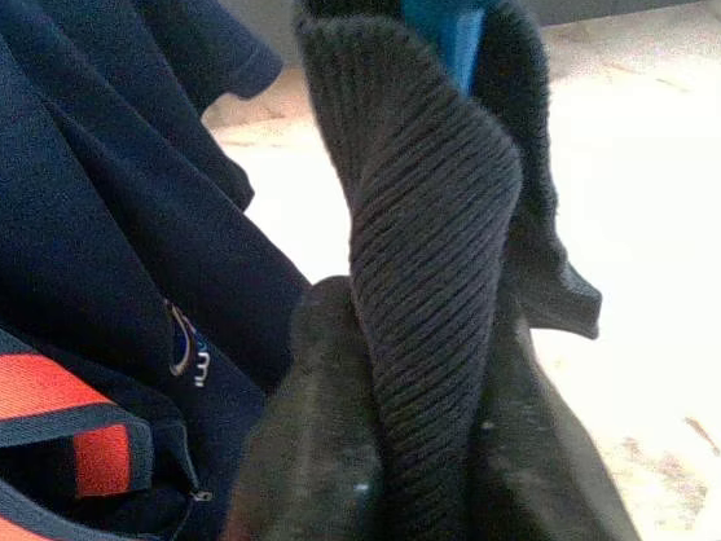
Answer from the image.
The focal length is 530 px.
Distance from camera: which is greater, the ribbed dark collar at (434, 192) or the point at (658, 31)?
point at (658, 31)
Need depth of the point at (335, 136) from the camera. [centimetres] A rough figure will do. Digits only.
7
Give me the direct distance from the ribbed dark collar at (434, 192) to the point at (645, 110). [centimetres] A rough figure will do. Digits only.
100
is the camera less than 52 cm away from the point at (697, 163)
No.
